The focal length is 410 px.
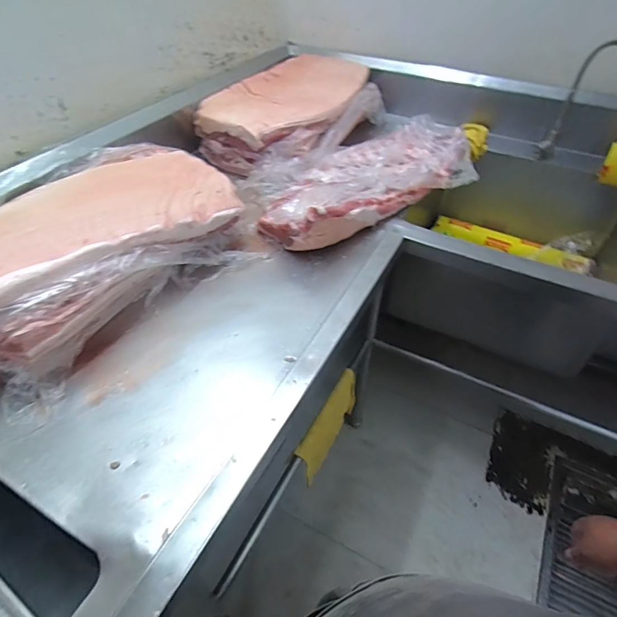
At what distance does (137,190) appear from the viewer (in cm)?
78.8

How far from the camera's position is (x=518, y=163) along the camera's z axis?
125.2 centimetres

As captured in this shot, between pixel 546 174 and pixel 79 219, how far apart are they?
1.21m

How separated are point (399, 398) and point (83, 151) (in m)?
1.26

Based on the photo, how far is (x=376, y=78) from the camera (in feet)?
4.36

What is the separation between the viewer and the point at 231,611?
3.165 feet

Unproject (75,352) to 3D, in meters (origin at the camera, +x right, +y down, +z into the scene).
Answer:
(-0.371, 0.070, 0.654)

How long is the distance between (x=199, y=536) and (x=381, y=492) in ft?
3.39

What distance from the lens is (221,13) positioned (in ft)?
3.66

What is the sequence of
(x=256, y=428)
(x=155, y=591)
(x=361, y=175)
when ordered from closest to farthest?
(x=155, y=591), (x=256, y=428), (x=361, y=175)

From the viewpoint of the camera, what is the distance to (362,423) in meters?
1.49

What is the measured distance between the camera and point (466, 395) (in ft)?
5.05

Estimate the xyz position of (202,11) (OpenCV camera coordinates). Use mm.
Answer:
(-275, -771, 1064)

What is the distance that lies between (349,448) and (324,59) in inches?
50.42

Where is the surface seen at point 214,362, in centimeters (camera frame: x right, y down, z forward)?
(-15.2, 8.9, 66.6)

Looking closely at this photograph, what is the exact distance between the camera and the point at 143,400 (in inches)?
24.35

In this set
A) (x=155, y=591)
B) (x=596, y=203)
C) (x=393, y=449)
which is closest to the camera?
(x=155, y=591)

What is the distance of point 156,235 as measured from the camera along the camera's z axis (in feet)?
2.33

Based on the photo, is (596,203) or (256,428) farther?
(596,203)

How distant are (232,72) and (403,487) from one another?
1.42m

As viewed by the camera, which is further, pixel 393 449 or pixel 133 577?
pixel 393 449

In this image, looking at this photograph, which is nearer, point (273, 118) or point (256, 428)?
point (256, 428)

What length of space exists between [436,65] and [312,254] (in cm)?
87.1
